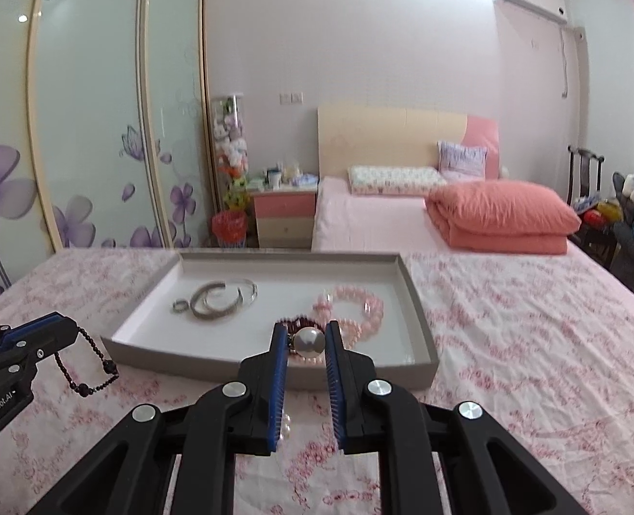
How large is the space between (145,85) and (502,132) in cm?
267.3

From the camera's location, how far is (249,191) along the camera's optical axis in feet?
6.783

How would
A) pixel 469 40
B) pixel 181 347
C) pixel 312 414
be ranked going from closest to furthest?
pixel 312 414 < pixel 181 347 < pixel 469 40

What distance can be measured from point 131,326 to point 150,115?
1.536 meters

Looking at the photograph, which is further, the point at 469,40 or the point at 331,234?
the point at 469,40

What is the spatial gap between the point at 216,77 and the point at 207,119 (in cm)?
36.5

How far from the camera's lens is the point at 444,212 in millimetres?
1313

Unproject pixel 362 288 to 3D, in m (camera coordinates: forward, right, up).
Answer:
(0.366, 0.057, -0.039)

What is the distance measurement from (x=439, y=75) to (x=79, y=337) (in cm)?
257.4

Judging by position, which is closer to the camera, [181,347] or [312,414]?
[312,414]

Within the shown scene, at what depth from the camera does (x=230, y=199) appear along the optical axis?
221.6 centimetres

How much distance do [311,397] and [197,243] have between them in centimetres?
207.5

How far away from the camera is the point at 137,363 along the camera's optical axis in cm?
24.8

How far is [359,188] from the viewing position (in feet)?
6.024

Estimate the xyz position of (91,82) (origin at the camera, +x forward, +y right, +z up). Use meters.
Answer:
(0.866, -1.003, 0.787)

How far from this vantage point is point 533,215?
103.6 centimetres

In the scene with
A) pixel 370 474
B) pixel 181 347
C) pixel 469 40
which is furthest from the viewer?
pixel 469 40

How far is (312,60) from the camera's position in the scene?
6.285 ft

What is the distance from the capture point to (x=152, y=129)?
1388mm

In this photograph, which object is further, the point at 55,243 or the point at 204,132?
the point at 204,132

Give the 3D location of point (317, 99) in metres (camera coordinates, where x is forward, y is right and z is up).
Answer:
(2.060, 0.015, 1.214)

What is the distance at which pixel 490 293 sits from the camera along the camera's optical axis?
36.2cm

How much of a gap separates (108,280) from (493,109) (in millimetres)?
2734
